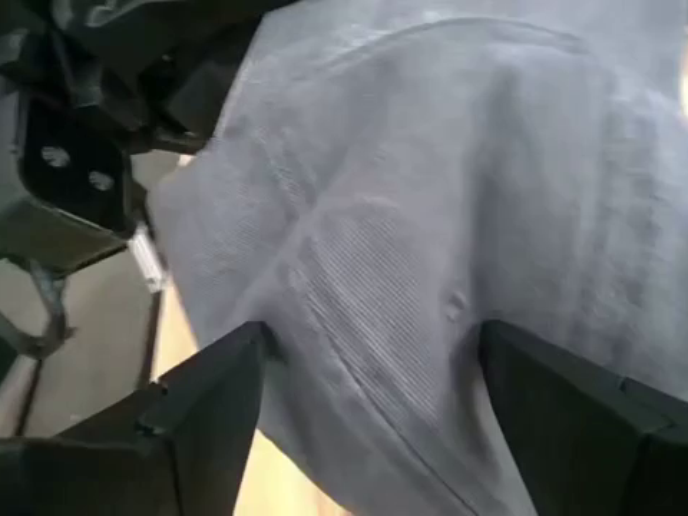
[request] Which lies at the greater depth: the point at x=59, y=410 or the point at x=480, y=103?
[reply] The point at x=59, y=410.
[request] How far is the hat seen at x=470, y=188 from me, looking through this camera? [cm]
[reply] 10.3 cm.
[request] Next: the point at x=92, y=350 or the point at x=129, y=111, which is closer to the camera?
[reply] The point at x=129, y=111.
[request] Work out how far the point at x=545, y=455 is from the camera's viewpoint. [cm]
[reply] 8.1 cm.
[request] What's the depth to the point at x=584, y=135? [cm]
[reply] 10.3 cm.
